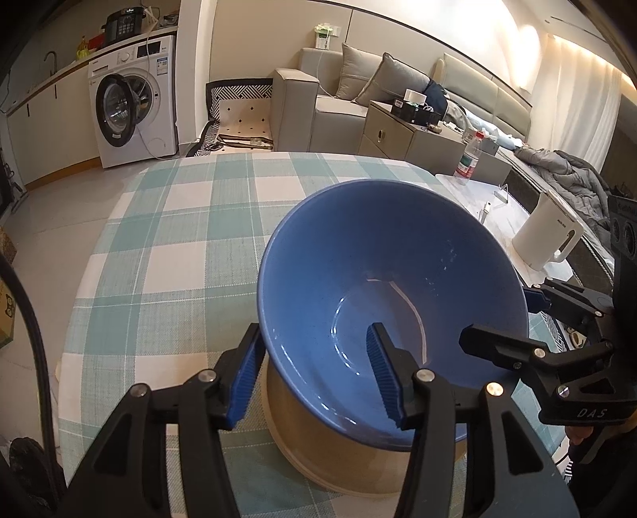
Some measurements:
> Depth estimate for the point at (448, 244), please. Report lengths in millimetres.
Approximately 171 millimetres.
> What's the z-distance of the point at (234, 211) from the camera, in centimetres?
Looks like 32.5 centimetres.
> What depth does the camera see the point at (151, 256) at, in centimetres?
Looks like 25.0 centimetres.
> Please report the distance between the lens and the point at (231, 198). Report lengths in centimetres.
Roughly 34.6 centimetres from the viewpoint.
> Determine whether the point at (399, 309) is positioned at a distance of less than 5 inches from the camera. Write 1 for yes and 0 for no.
0
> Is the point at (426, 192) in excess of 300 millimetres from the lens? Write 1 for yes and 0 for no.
0
